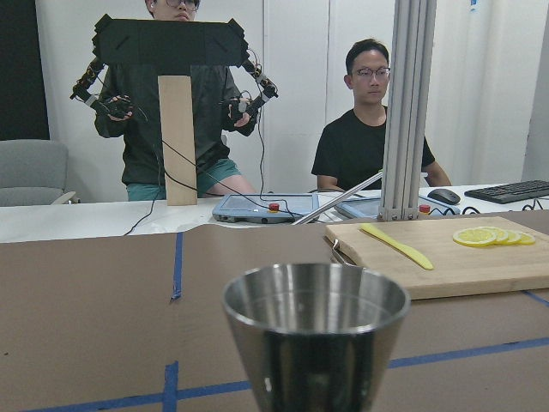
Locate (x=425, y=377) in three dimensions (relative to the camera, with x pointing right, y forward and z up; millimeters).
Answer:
(122, 324, -137)

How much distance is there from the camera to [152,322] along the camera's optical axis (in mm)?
405

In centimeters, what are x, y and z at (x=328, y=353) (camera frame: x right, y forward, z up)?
(2.2, 16.6, -6.0)

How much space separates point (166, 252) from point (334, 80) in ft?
7.530

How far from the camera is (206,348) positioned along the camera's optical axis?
361 mm

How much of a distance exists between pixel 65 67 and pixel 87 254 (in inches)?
80.25

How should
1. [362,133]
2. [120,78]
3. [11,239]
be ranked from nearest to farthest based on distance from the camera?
[11,239] → [120,78] → [362,133]

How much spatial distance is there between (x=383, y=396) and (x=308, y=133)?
8.075ft

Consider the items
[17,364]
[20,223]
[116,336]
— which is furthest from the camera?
[20,223]

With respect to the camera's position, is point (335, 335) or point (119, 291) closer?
point (335, 335)

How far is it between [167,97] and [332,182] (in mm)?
852

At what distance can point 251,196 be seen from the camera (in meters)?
1.253

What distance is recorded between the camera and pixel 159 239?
64.4 cm

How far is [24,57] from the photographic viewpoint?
6.827ft

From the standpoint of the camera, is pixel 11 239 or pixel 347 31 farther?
pixel 347 31

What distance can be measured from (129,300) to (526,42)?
2.604 m

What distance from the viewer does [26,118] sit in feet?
7.039

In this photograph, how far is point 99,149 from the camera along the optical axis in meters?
2.361

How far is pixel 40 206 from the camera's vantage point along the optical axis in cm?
126.1

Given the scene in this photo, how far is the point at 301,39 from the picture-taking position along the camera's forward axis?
2509 mm

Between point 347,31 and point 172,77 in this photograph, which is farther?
point 347,31

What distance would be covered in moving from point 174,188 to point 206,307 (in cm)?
88.0

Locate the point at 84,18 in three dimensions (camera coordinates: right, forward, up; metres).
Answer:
(-1.042, 2.172, 1.038)
